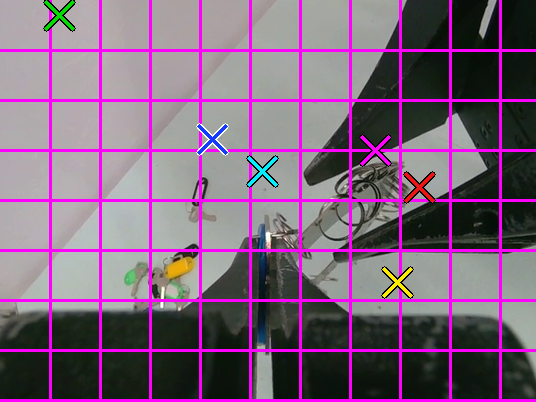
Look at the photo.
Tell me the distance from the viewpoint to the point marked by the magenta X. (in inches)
about 6.8in

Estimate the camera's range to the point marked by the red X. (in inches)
about 16.4in

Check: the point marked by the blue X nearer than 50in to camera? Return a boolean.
true

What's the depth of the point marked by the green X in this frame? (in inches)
about 19.8in

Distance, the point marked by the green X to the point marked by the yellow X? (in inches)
about 21.9in

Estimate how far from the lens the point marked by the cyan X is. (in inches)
about 21.1in

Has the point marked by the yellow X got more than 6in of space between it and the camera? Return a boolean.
true

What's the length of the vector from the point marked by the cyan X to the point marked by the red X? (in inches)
about 8.6in

